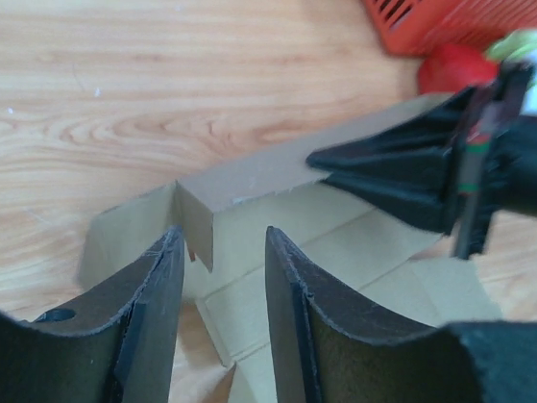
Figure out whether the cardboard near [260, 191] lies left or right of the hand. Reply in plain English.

Should be right.

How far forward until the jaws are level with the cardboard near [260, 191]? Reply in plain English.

That'd be 0.07 meters.

